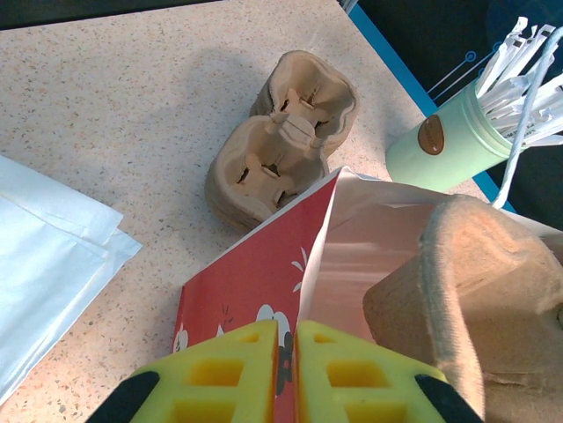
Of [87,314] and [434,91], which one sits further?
[434,91]

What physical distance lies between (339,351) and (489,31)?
664 millimetres

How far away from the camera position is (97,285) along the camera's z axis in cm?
23.4

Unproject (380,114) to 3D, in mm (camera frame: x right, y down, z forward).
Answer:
(163, -160, 563)

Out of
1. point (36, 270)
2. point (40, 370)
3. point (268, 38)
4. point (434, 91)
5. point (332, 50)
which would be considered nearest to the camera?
point (36, 270)

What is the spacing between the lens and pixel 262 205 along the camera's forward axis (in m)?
0.297

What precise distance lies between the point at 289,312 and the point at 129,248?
0.610 feet

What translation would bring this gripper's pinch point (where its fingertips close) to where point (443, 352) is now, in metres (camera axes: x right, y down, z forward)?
(0.038, 0.000, -0.010)

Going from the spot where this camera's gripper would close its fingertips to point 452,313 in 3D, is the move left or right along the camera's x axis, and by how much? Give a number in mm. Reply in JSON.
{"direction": "right", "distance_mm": 42}

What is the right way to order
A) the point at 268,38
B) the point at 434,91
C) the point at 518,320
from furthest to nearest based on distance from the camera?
1. the point at 434,91
2. the point at 268,38
3. the point at 518,320

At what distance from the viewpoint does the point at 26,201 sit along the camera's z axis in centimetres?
24.4

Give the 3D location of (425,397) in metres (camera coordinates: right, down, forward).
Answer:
(0.024, 0.031, 0.056)

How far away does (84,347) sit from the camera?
0.278 metres

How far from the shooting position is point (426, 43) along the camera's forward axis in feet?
2.066

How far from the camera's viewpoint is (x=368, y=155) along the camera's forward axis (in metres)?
0.512

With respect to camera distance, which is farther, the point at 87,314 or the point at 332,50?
the point at 332,50

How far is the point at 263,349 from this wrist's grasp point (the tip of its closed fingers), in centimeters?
2.2

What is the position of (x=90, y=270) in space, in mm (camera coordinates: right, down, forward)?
(-134, 41, 238)

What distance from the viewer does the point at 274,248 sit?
0.423 feet

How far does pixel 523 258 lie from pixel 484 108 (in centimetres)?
32.9

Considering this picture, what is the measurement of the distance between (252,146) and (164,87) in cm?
15.0

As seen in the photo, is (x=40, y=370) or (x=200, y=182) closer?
(x=40, y=370)

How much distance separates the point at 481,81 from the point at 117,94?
1.359 feet

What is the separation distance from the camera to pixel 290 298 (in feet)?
0.342

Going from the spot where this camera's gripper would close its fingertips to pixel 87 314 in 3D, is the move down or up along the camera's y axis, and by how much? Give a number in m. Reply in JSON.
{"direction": "down", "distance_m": 0.053}

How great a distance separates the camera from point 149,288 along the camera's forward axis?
1.038 ft

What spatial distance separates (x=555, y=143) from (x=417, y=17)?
372mm
